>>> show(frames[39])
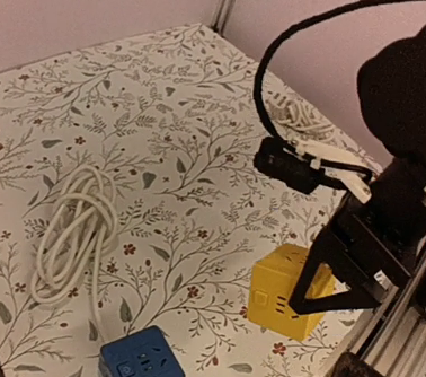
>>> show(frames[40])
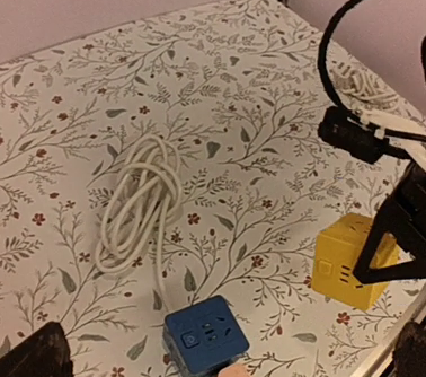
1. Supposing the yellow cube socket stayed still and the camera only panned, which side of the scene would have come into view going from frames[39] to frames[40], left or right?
left
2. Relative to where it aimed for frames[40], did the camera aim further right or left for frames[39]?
right
